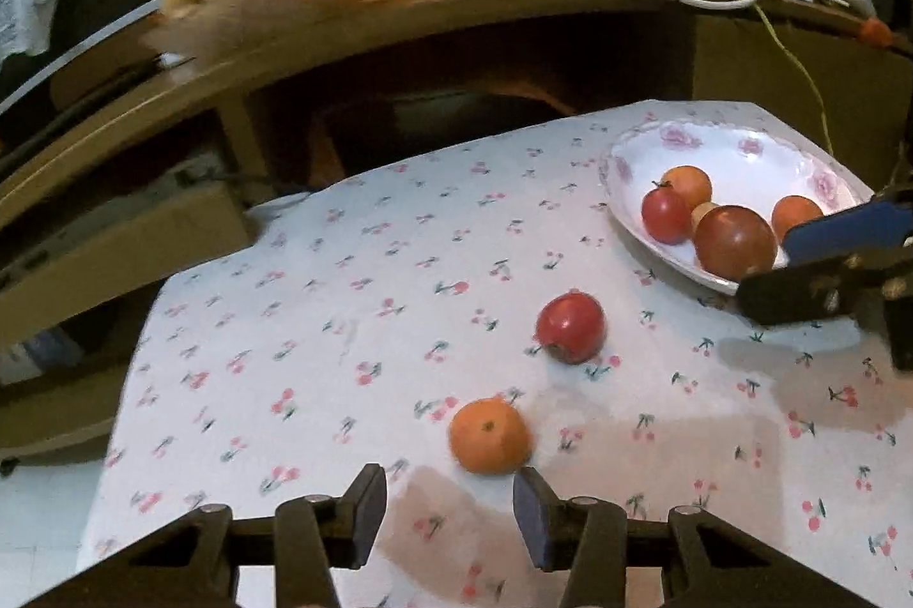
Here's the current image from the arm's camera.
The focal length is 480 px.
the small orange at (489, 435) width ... 3 centimeters.
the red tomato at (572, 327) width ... 3 centimeters.
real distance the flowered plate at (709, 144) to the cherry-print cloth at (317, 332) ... 29 centimeters.
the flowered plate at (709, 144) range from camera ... 27 centimeters.
